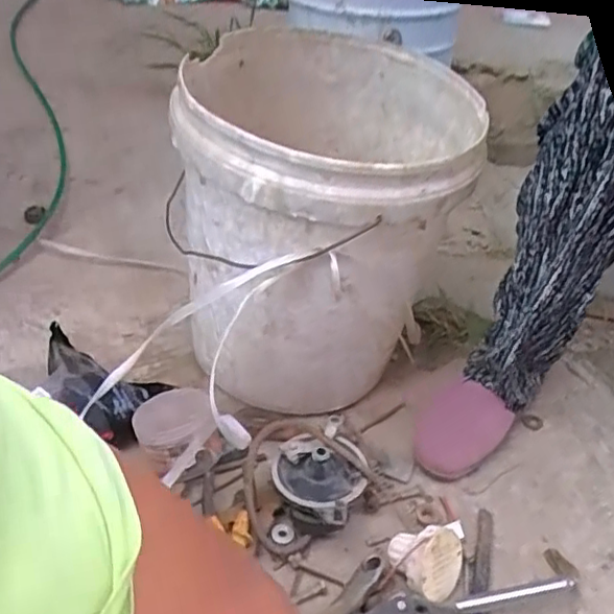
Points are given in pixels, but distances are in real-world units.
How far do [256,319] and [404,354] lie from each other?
1.041 ft

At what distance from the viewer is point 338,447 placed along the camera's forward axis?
714mm

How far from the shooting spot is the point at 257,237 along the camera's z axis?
2.119ft

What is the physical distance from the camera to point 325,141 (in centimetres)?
85.7

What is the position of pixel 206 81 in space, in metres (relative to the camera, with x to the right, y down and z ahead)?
(-0.116, -0.259, 0.756)

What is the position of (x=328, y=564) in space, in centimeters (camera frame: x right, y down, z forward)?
(2.2, 25.9, 65.9)

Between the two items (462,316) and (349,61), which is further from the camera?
(462,316)

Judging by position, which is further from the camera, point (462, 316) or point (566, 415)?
point (462, 316)

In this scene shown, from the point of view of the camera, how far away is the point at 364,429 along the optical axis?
82.4cm

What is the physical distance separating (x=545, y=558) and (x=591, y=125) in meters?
0.43

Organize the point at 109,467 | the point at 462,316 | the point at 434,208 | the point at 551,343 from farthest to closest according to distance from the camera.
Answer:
1. the point at 462,316
2. the point at 551,343
3. the point at 434,208
4. the point at 109,467

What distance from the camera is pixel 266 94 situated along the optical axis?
822 millimetres

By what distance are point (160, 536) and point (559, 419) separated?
0.71 m

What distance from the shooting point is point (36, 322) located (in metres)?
0.83

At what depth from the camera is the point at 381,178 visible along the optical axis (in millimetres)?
575

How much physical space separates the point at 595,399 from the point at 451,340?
0.21 m

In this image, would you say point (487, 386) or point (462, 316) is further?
point (462, 316)

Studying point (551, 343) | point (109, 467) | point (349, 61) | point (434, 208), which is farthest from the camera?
point (349, 61)

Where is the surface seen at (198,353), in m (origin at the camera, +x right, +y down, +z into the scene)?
(-0.148, 0.063, 0.896)

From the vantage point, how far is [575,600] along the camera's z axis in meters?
0.65

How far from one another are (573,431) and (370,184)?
0.46 m

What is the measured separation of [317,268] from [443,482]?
31.0cm

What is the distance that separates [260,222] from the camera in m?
0.62
